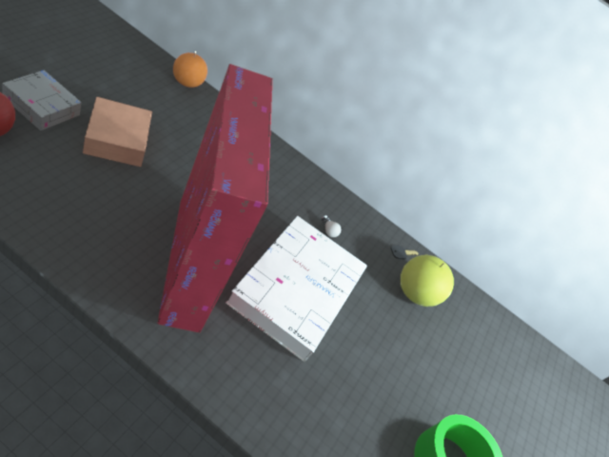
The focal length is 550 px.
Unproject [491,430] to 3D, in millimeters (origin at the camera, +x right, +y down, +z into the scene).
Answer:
(265, 287, 789)

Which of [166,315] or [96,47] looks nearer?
[166,315]

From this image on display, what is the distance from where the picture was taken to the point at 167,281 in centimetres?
69.1

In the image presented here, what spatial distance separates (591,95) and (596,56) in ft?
0.226

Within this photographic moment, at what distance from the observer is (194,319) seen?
2.212 ft

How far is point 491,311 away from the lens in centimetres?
95.0

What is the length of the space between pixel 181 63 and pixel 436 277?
1.888 ft

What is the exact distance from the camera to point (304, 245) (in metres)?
0.829

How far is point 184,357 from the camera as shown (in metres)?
0.669

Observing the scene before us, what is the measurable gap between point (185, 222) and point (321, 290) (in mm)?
227

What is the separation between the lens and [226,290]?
757 millimetres

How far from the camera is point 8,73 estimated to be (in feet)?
2.792

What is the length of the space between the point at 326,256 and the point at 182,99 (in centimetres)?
40.5

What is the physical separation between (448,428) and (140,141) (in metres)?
0.599

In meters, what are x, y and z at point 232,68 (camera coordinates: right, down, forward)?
(-0.086, -0.191, 0.647)

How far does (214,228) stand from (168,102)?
495 millimetres

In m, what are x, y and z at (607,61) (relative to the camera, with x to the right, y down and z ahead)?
(0.519, -0.286, 0.963)

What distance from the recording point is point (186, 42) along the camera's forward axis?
1.383 meters

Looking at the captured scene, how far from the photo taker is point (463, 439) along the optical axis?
29.09 inches
